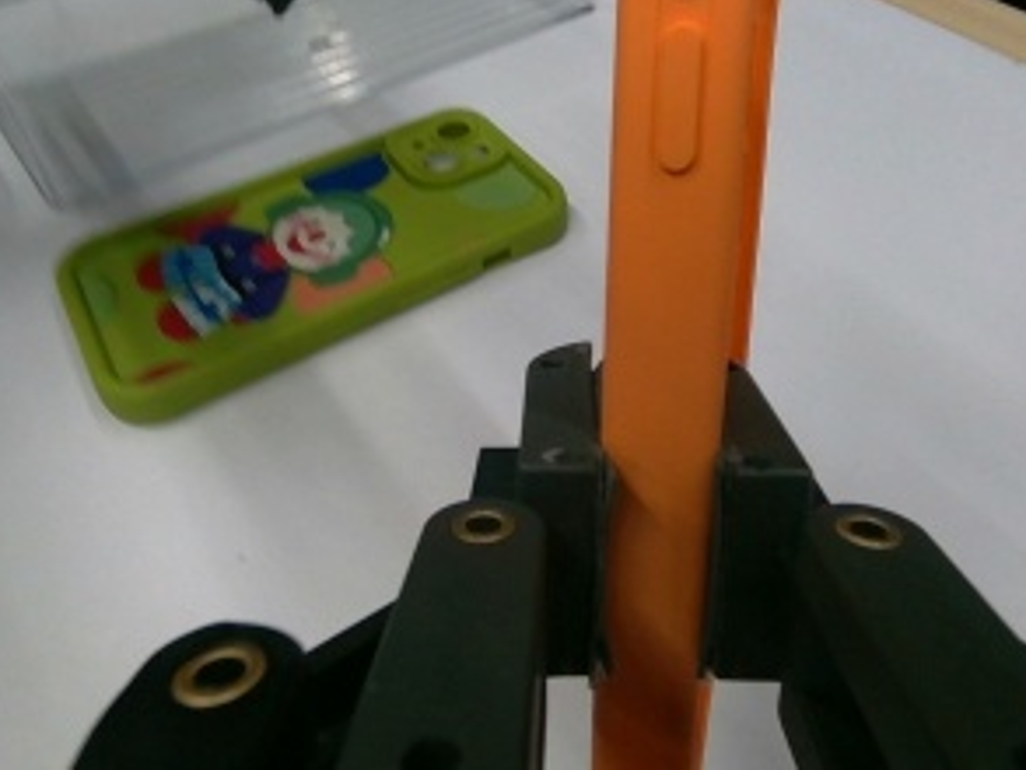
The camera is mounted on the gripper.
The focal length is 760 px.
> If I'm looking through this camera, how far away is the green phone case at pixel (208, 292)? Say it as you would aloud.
twenty-three centimetres
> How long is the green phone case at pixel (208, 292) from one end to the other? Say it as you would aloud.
fifteen centimetres
